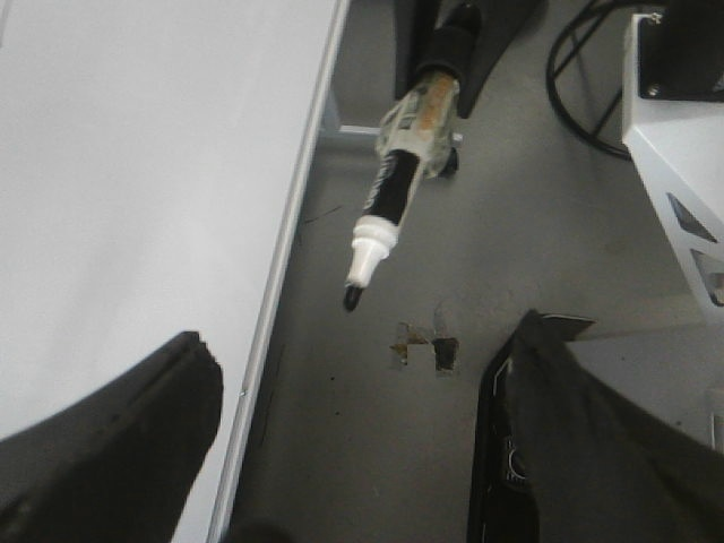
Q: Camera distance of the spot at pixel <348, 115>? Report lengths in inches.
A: It's about 52.8 inches away.
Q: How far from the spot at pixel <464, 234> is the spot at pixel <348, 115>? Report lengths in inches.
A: About 16.1 inches, straight-line.
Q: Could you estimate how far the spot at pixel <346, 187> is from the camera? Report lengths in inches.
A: It's about 50.4 inches away.
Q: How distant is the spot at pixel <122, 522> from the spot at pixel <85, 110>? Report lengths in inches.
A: It comes to 13.8 inches.
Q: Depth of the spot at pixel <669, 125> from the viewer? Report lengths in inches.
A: It's roughly 17.1 inches from the lens.
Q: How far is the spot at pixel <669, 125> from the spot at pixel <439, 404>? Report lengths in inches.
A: Roughly 30.1 inches.
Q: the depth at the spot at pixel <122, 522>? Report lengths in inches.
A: Looks like 3.1 inches.
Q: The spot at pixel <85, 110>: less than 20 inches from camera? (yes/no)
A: yes
